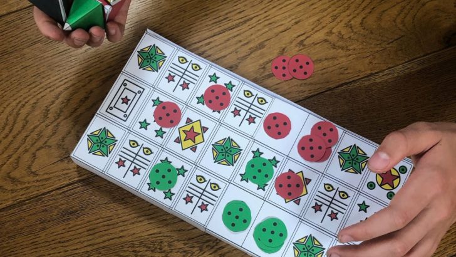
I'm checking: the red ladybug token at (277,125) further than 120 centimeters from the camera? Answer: no
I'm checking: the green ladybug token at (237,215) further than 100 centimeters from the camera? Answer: no
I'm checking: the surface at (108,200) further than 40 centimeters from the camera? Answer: yes
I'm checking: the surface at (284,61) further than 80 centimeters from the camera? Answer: no
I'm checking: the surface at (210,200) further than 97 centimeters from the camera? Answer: no
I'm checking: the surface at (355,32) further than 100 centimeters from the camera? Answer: no
